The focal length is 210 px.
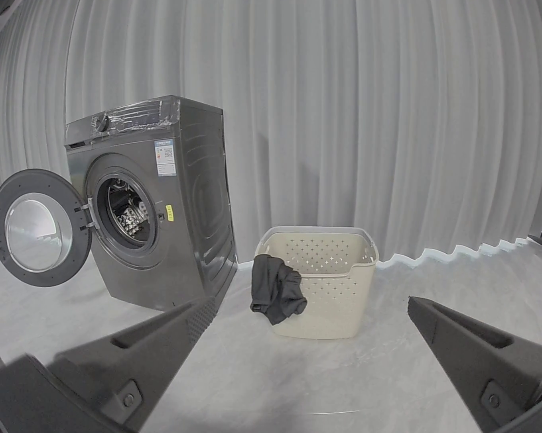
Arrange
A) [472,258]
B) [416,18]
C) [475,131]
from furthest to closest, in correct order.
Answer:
[472,258]
[475,131]
[416,18]

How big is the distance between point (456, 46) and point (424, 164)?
0.660 m

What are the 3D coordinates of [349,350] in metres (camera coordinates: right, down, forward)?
(0.262, 0.493, 0.642)

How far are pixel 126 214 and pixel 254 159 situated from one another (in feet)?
2.443

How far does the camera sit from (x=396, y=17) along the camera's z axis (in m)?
0.576

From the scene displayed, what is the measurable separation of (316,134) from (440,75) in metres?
0.699

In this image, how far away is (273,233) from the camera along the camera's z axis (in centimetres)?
82.3

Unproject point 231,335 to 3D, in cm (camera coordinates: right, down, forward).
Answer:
(-16.9, 47.4, 77.5)

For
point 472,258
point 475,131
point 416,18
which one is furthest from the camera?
point 472,258

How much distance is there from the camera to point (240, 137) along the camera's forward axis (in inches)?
38.42

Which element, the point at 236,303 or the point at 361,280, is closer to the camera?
the point at 361,280

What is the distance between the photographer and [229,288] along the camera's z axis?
1.052 meters

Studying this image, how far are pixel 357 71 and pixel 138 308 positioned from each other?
1517mm

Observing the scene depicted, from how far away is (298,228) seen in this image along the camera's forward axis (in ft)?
2.720

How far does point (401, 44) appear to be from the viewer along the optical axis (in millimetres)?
627

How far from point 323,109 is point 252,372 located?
3.521ft

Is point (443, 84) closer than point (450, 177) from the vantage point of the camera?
Yes

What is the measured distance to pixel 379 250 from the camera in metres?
1.050

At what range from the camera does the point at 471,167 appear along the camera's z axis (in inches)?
29.85

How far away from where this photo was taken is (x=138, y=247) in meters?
0.810

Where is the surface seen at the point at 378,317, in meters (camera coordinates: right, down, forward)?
(0.433, 0.438, 0.750)

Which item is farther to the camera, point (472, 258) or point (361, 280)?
point (472, 258)

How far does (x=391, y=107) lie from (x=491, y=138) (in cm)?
65.5
